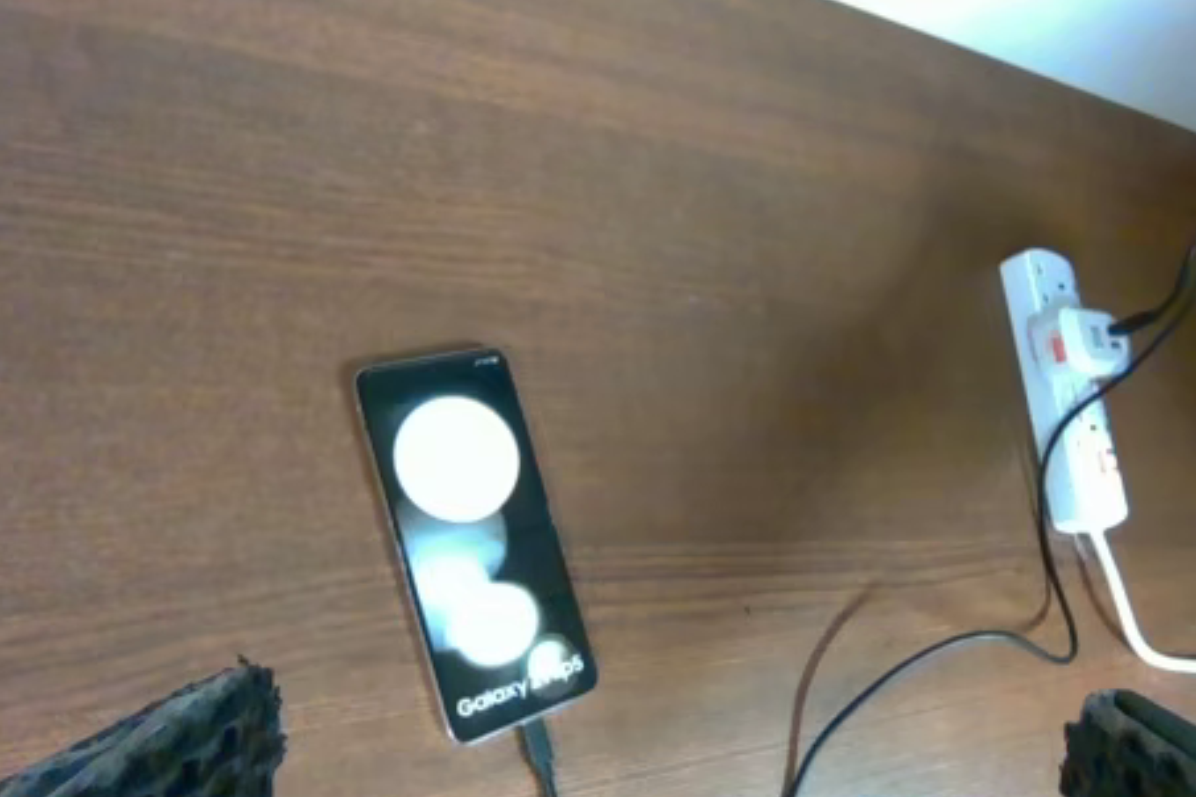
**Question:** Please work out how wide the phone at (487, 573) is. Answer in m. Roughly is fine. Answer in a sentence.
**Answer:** The true width of the phone at (487, 573) is 0.07 m.

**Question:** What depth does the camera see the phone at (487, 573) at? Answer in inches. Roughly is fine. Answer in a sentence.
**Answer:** From the viewpoint of this photo, the phone at (487, 573) is 15 in away.

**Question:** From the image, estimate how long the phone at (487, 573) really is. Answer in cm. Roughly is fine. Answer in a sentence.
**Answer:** In the real world, the longest dimension of the phone at (487, 573) is about 17 cm.

